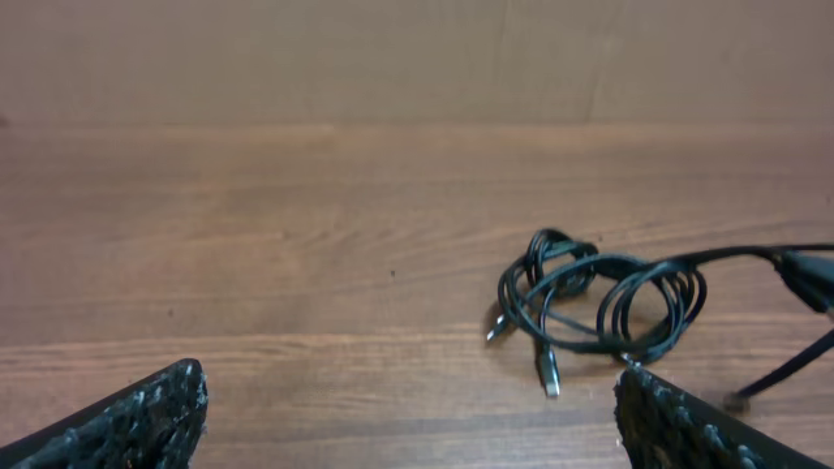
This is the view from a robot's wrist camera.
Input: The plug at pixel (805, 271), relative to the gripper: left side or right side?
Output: Right.
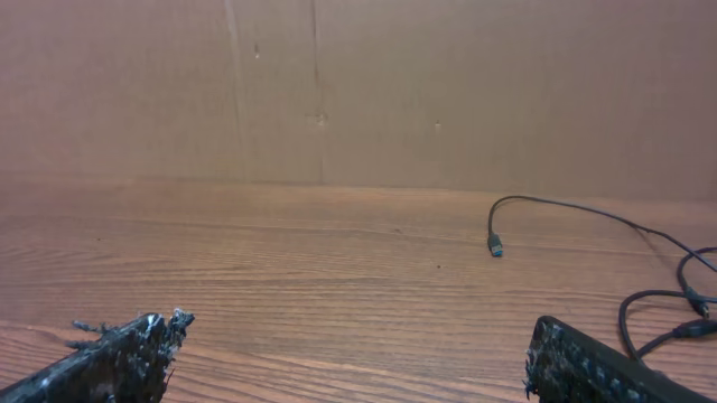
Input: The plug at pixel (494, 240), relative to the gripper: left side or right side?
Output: Right.
